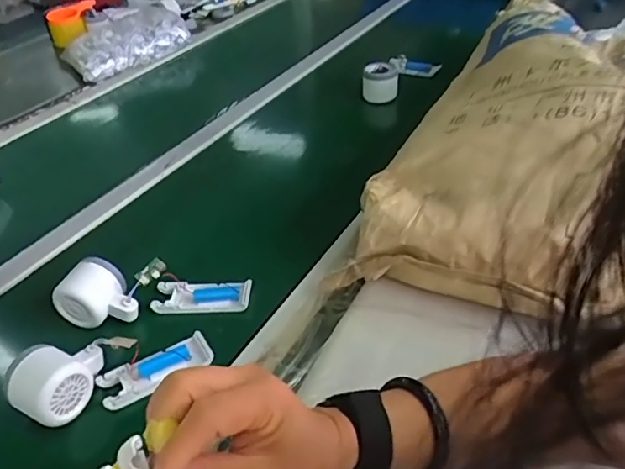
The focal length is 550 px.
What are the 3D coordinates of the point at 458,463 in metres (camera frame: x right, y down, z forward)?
(0.099, 0.156, 0.380)

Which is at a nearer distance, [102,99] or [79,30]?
[102,99]

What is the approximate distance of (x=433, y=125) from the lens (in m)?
0.63

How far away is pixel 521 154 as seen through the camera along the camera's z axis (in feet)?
1.71

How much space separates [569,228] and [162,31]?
0.98 metres

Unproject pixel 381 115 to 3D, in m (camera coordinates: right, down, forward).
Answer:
(0.121, -0.209, 0.975)

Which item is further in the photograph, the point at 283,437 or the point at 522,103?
the point at 522,103

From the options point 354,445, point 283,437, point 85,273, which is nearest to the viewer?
point 283,437

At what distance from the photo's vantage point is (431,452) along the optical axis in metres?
0.37

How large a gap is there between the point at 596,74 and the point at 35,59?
1212 millimetres

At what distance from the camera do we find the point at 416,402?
380 millimetres

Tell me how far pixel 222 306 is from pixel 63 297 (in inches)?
6.30

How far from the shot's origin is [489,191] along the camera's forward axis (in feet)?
1.67

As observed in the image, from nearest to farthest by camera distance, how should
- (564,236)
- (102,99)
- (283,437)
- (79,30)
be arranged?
(283,437)
(564,236)
(102,99)
(79,30)

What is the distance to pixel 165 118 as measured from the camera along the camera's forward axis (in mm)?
1717

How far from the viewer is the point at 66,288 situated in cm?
54.4

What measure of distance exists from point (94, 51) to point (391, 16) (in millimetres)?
845

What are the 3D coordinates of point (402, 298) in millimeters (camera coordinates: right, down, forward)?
(89, 64, 553)

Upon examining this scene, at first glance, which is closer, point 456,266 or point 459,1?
point 456,266

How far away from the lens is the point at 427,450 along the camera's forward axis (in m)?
0.37

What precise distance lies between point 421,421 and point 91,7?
4.237 ft

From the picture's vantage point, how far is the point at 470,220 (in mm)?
503

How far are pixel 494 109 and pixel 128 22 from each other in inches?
34.88
